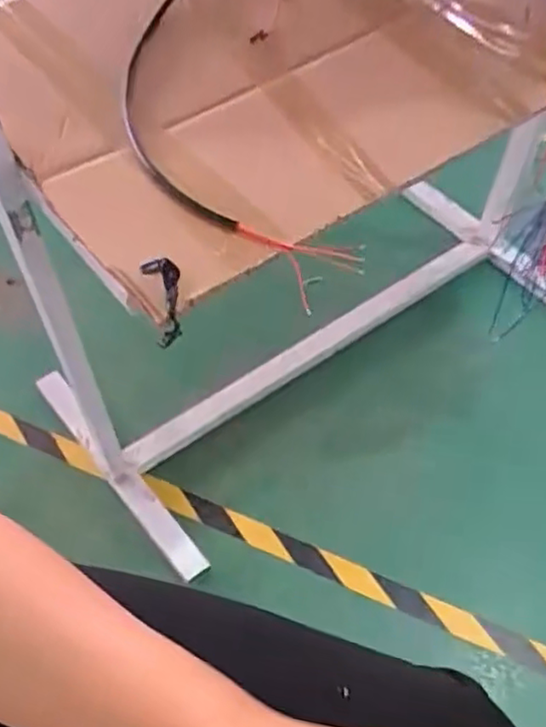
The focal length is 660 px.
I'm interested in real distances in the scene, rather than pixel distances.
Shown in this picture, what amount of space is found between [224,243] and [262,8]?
34.8 centimetres

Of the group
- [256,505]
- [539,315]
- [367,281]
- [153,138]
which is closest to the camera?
[153,138]

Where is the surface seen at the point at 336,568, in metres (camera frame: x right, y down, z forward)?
(0.101, 0.329, 1.025)

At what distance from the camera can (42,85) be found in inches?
28.62

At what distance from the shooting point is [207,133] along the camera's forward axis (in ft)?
2.231

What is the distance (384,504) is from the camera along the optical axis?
1.064m

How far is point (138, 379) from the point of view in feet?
3.906

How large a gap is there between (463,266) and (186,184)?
0.886 metres

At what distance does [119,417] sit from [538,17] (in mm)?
836

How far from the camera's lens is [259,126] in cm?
68.4

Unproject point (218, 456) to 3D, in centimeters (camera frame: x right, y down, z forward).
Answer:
(-9.5, 16.4, 113.5)

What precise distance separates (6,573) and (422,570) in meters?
0.834

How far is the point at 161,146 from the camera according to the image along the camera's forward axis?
2.138ft

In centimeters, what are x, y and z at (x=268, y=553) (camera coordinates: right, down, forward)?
(-0.8, 31.2, 104.8)

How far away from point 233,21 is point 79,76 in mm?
190

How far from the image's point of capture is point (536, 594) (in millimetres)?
936

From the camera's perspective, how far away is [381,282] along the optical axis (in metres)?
1.483

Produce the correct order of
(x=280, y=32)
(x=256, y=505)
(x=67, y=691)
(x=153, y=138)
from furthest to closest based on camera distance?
(x=256, y=505) > (x=280, y=32) > (x=153, y=138) > (x=67, y=691)

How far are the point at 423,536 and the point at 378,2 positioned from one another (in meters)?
0.718

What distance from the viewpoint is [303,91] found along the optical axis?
2.332ft

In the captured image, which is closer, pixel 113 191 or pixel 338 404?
pixel 113 191

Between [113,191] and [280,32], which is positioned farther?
[280,32]

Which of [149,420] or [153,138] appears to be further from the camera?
[149,420]
